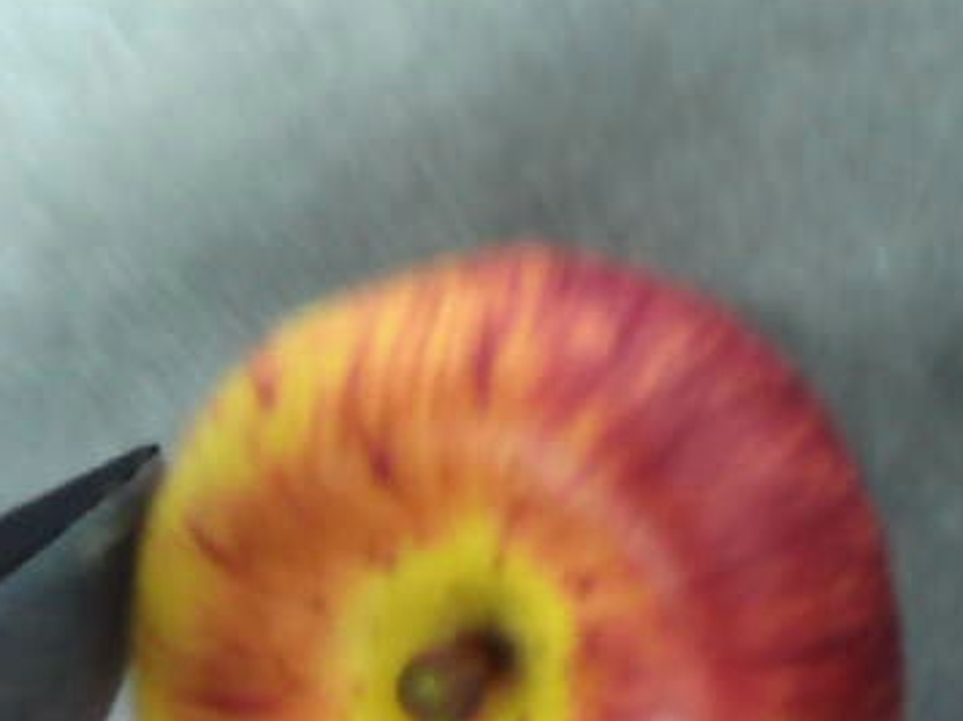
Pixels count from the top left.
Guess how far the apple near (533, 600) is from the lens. Approximately 99 mm
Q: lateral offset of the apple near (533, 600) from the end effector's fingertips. Left 6 mm
